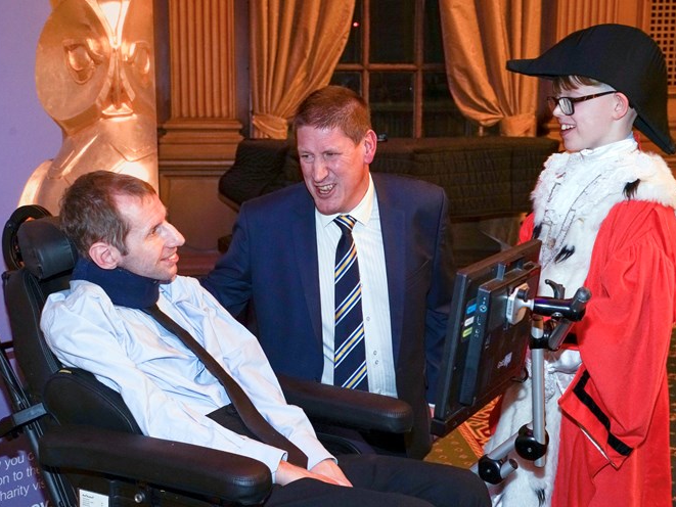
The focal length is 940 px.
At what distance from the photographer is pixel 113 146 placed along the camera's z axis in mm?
3095

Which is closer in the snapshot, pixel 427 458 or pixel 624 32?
pixel 624 32

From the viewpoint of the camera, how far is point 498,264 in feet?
5.99

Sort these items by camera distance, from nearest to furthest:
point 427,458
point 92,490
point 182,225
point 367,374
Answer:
point 92,490 → point 367,374 → point 427,458 → point 182,225

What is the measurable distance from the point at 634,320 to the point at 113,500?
47.9 inches

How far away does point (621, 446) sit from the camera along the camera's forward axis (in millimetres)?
2196

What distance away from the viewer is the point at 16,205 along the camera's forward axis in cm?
268

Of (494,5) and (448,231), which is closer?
(448,231)

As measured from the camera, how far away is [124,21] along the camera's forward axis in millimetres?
3107

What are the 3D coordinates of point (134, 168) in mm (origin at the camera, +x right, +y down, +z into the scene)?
(-696, -292, 3218)

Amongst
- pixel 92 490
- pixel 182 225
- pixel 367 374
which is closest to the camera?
pixel 92 490

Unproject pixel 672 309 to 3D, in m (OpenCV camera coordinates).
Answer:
(0.77, 0.13, 2.16)

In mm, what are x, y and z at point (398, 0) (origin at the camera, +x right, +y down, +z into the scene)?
(415, -1742, 6472)

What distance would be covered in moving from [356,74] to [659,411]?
15.3ft

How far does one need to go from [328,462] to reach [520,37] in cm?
486

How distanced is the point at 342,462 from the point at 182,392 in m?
0.41

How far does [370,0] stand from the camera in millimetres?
6422

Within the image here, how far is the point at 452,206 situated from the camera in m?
5.66

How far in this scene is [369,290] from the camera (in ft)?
8.22

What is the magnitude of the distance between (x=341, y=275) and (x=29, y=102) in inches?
39.8

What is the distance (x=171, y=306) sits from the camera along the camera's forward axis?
92.5 inches

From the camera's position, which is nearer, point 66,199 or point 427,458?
point 66,199

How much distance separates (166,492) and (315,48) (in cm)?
468
